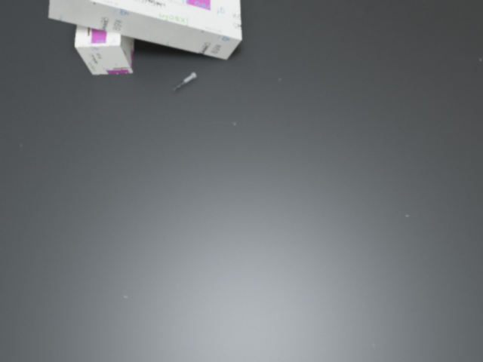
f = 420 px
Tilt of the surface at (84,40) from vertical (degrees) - 90 degrees
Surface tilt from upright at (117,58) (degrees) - 0 degrees
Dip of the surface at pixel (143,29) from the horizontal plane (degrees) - 90 degrees
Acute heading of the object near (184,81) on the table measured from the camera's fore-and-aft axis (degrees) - 53 degrees
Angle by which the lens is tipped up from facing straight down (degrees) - 17 degrees
